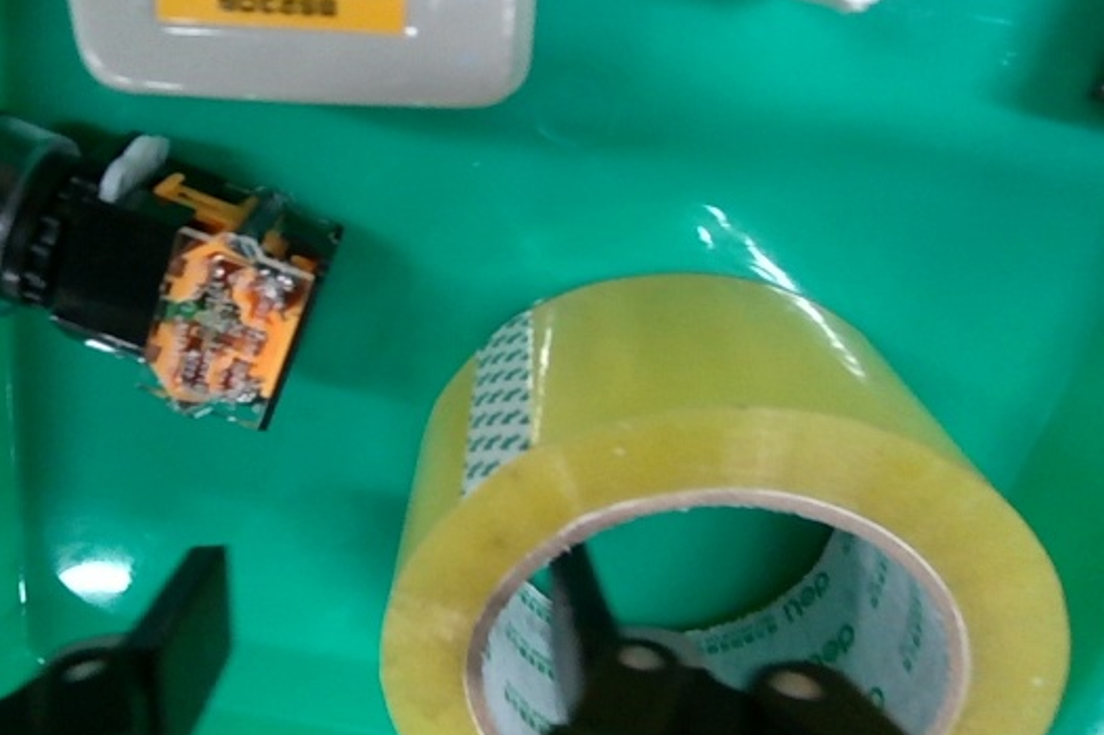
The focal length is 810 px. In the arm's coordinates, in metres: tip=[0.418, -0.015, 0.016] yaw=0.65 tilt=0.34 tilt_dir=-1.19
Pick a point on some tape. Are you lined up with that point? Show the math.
Tape: at (635, 398)
Spot straight below the gripper: (389, 579)
Offset right in the image: about 0.042 m
Offset up in the image: about 0.056 m
Image right, in the arm's axes = (cos(yaw), sin(yaw)) = (cos(0.65), sin(0.65)) = (0.796, 0.605)
Image up, in the arm's axes = (-sin(yaw), cos(yaw)) = (-0.605, 0.796)
Move = offset right * image right + offset up * image up = 0.042 * (0.796, 0.605) + 0.056 * (-0.605, 0.796) = (0.000, 0.070) m
Target = tip + move = (0.418, -0.015) + (0.000, 0.070) = (0.418, 0.055) m
Distance to move = sqrt(0.000^2 + 0.070^2) = 0.070 m
Lined up (within 0.02 m)? 0.070 >= 0.02, so no
